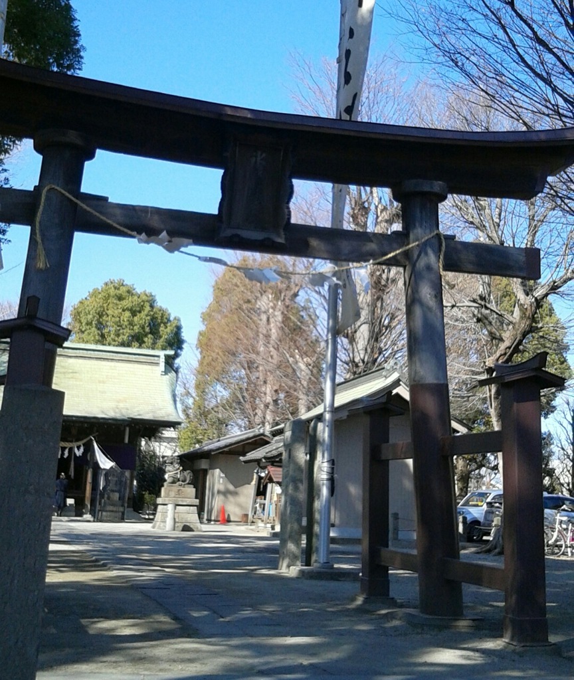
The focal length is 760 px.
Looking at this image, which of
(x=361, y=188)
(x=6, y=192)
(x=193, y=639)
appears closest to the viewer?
(x=193, y=639)

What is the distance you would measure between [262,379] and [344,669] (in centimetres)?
2687

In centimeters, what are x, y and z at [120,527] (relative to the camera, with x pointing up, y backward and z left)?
(-543, -2197, 481)

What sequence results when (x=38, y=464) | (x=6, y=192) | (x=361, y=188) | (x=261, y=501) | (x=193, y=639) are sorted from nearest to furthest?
(x=38, y=464)
(x=193, y=639)
(x=6, y=192)
(x=361, y=188)
(x=261, y=501)

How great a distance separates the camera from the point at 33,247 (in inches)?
250

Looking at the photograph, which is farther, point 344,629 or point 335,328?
point 335,328

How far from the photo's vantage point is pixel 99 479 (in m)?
25.1

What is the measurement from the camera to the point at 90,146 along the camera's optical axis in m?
6.82

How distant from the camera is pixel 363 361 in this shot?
2498cm

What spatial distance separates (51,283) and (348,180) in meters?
3.03

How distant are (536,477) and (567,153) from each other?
340 cm

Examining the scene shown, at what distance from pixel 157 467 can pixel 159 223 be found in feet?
102

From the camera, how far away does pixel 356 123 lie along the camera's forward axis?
6855mm

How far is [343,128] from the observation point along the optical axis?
6.78 metres

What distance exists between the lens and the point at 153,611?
22.0ft

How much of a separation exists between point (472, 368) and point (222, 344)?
11592 mm

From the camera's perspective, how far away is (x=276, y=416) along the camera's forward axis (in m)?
32.0

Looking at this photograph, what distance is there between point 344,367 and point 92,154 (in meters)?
20.5

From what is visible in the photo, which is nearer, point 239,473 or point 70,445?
point 70,445

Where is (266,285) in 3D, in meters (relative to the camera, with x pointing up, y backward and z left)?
(1.99, -27.91, 0.77)

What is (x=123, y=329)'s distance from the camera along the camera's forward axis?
144 feet

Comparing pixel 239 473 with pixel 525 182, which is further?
pixel 239 473

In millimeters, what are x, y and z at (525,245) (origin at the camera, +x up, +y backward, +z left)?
(2416, -19391, -6094)
